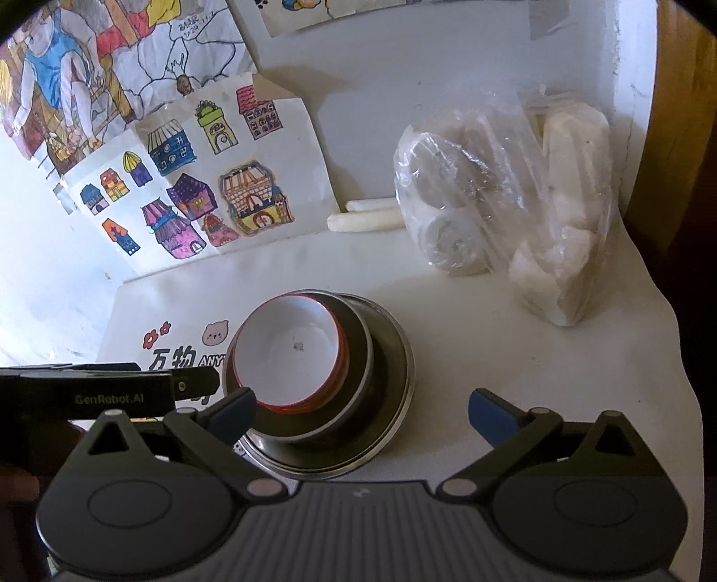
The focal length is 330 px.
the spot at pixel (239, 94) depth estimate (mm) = 272
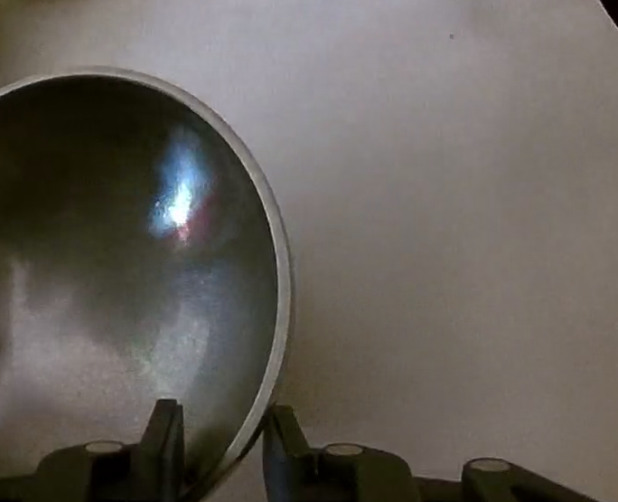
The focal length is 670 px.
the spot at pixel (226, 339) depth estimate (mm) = 159
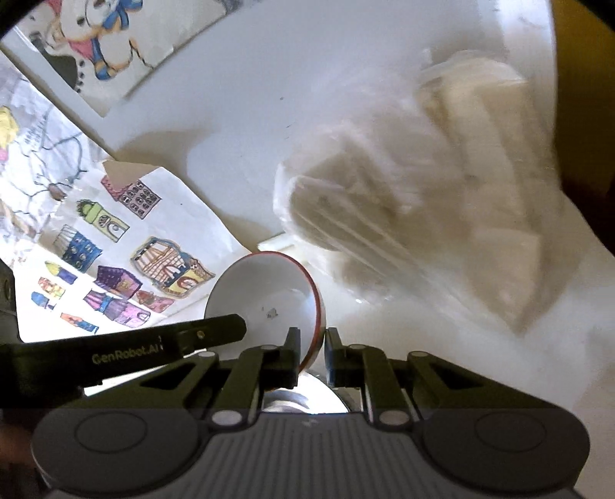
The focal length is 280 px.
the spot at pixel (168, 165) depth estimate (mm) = 225
